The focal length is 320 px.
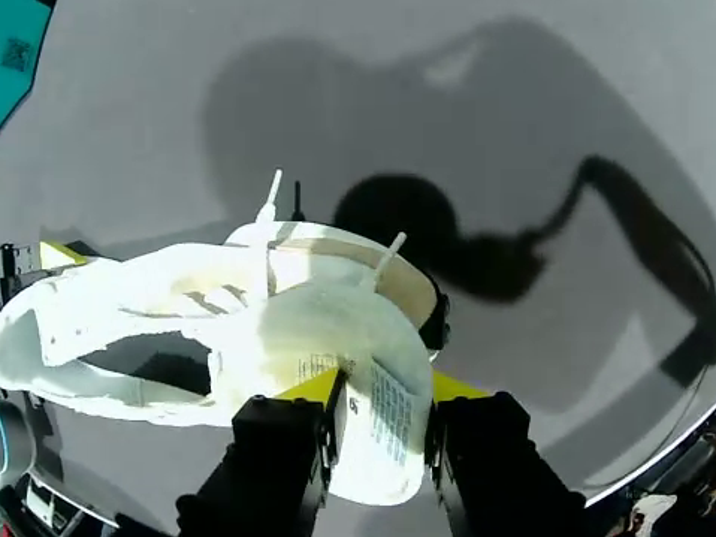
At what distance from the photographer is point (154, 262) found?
0.174 metres

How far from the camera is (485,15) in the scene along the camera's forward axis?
0.146 meters

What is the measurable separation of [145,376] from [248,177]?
18.0 cm

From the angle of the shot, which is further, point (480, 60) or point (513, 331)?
point (513, 331)

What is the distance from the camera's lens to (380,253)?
16.0 cm

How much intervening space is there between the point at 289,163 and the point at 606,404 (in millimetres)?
317

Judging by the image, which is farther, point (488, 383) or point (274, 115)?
point (488, 383)

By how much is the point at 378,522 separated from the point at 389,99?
340 millimetres

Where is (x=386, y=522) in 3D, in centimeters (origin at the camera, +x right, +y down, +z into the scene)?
(2.2, 23.8, 22.5)

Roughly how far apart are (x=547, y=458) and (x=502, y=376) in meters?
0.121

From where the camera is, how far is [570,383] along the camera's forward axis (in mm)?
193

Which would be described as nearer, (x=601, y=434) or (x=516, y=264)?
(x=516, y=264)

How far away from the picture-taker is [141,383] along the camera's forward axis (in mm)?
166

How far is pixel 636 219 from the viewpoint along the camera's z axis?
0.167m

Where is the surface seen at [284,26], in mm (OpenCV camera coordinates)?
(-49, -152, 154)

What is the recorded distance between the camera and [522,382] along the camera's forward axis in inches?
7.58

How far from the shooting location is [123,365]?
0.204m
